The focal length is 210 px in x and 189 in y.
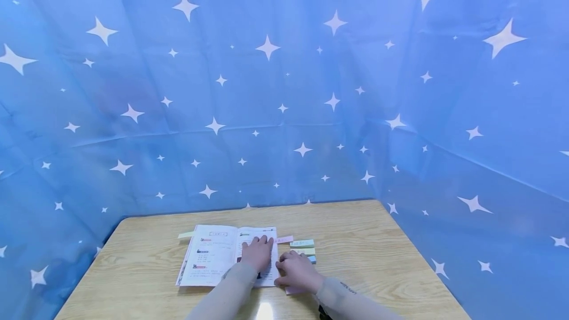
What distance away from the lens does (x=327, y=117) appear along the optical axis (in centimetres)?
66.7

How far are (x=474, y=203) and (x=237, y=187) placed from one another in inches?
26.14

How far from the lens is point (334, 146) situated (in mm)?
732

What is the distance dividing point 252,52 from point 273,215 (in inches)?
23.89

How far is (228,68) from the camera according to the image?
1.914 ft

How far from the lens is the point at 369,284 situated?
574 millimetres

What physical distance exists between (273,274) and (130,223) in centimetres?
54.5

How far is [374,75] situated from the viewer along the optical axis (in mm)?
607

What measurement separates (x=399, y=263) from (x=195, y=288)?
23.14 inches

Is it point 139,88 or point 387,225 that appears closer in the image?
point 139,88

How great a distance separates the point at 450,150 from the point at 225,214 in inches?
28.72

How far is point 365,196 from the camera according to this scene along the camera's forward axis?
85.2cm

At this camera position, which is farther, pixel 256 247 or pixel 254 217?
pixel 254 217

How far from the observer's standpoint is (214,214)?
0.813 m

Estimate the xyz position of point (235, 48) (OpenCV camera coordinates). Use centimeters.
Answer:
(-11.3, -32.7, 55.4)

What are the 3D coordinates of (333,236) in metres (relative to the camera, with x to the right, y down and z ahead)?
(0.185, 0.282, 0.701)

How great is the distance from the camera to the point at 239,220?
77.8cm

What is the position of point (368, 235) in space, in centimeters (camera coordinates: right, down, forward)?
(30.3, 28.2, 70.4)

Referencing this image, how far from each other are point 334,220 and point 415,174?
0.318 metres

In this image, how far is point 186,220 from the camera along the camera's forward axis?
761 mm

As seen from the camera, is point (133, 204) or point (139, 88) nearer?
point (139, 88)
